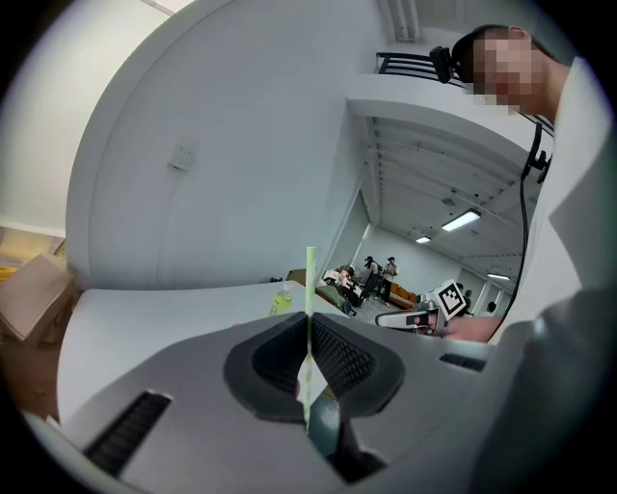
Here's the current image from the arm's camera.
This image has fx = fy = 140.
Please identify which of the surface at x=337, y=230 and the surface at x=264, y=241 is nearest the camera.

the surface at x=264, y=241

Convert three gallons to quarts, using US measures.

12 quarts

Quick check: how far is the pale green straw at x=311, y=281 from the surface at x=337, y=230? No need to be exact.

approx. 2.0 meters

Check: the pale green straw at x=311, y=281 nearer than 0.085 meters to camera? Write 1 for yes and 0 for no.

0

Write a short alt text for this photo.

Fisheye view from a gripper in a white room, with a person wearing head-mounted gear at the right.

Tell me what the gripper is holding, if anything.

The gripper appears to be holding a thin, pale green strip or stick upright between its dark jaws.

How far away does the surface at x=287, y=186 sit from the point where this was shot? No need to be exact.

approx. 0.9 meters

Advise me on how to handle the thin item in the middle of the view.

Grip lightly to avoid bending it.

